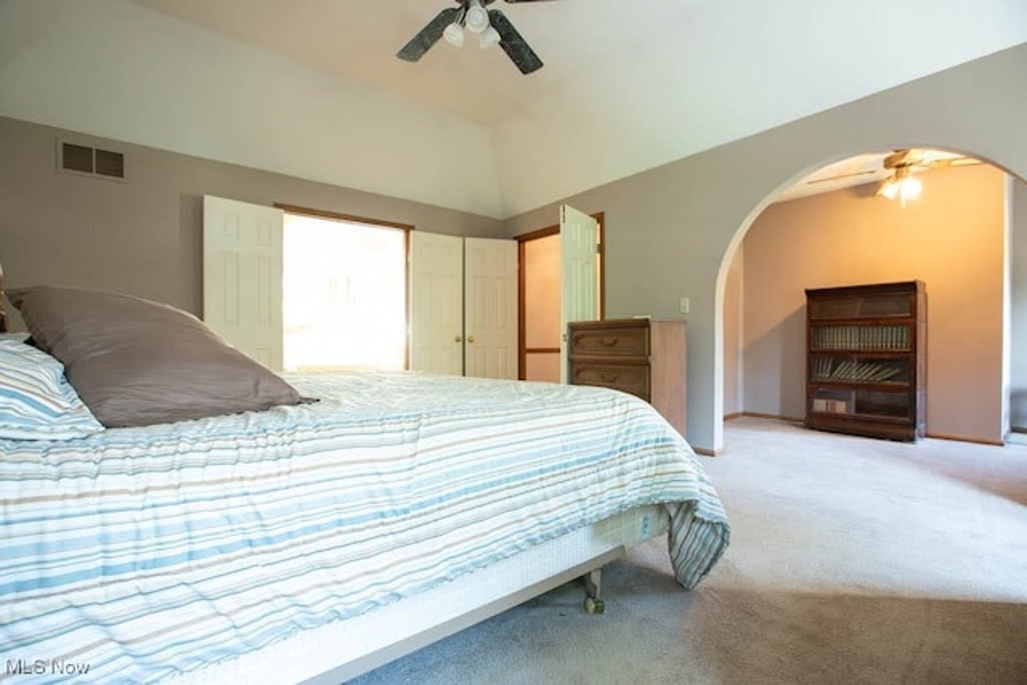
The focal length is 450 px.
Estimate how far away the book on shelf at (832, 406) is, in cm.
465.2
